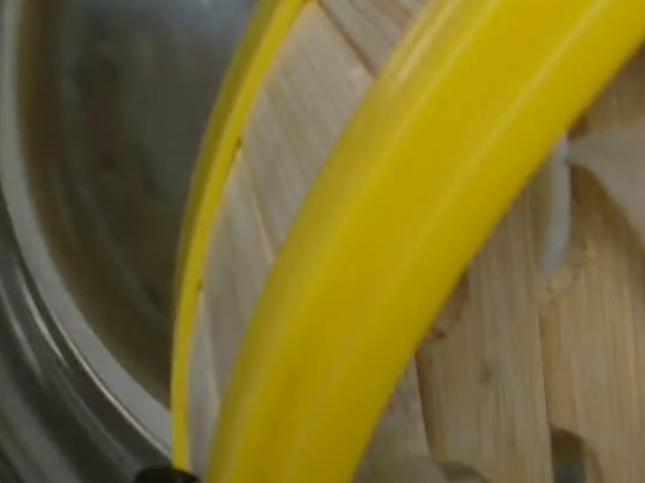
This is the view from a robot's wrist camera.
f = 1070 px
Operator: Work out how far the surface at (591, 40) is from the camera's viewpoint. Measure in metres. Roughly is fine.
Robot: about 0.06 m
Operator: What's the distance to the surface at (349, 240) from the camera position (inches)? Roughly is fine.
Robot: about 3 in
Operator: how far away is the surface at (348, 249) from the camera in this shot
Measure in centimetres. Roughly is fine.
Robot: about 7 cm
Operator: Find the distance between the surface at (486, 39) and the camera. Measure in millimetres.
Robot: about 65 mm
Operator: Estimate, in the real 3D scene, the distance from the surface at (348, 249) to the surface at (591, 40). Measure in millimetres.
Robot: about 19 mm
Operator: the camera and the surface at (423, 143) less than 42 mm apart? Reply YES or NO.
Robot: NO
